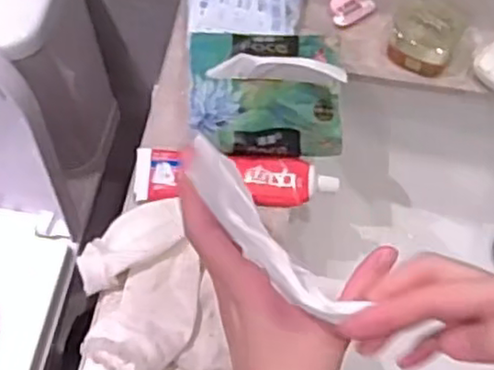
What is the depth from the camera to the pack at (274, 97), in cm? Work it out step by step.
Opposite edges: (189, 95), (339, 95)
Physical span across the line of sight ≈ 12.7 cm
Apparent span = 339 - 189 = 150 px
Focal length ≈ 680 px
Distance = focal length * physical span / apparent span = 680 * 12.7 / 150 = 57.6 cm
